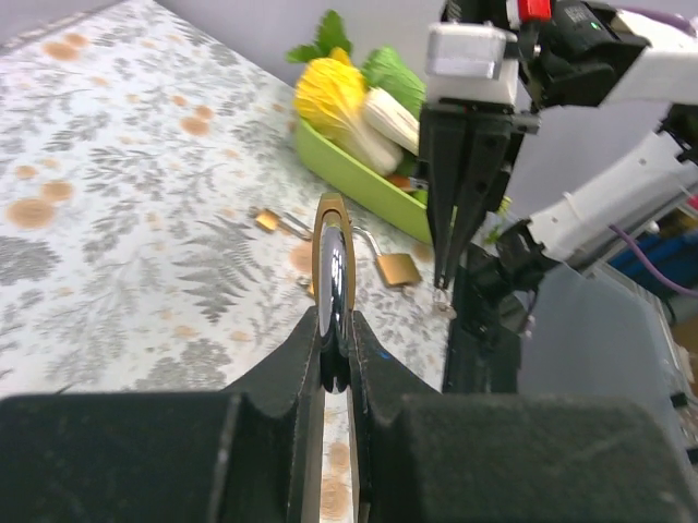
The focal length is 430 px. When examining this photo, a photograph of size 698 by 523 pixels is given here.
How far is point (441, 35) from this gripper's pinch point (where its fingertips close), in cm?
17.7

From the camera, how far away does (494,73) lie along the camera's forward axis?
0.24 metres

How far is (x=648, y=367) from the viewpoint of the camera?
838 mm

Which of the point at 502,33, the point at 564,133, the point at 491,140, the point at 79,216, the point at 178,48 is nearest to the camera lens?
the point at 502,33

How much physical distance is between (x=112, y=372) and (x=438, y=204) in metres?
0.33

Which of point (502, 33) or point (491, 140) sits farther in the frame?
point (491, 140)

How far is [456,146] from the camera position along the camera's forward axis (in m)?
0.29

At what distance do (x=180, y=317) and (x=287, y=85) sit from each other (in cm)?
53.0

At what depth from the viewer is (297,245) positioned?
1.937ft

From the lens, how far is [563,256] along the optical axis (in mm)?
597

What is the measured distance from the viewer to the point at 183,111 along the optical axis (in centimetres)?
63.5

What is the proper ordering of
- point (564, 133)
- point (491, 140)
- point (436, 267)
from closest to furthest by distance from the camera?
point (491, 140), point (436, 267), point (564, 133)

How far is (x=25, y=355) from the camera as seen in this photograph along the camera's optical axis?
37.2 centimetres

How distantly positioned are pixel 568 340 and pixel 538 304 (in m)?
0.08

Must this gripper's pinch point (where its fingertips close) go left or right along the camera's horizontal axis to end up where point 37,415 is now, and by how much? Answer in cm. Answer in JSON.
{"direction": "left", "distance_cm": 2.2}

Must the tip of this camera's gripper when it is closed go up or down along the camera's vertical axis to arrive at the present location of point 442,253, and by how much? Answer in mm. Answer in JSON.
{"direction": "up", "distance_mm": 27}

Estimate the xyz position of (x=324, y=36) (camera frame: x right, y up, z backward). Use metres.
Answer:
(-0.026, 0.377, -0.700)

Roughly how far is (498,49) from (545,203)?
2.482ft

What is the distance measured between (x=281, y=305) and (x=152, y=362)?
16.2 centimetres

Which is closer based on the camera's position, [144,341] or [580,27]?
[580,27]

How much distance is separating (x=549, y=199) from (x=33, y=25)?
940mm

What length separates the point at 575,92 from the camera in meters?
0.34

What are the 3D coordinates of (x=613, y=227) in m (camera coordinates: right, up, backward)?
(0.367, 0.052, -0.569)

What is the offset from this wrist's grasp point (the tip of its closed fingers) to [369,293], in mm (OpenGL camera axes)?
(42, -22, -453)

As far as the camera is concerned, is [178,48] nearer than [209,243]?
No

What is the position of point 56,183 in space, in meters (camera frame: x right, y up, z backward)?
(-0.320, 0.092, -0.477)

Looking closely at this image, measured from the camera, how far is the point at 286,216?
24.09 inches
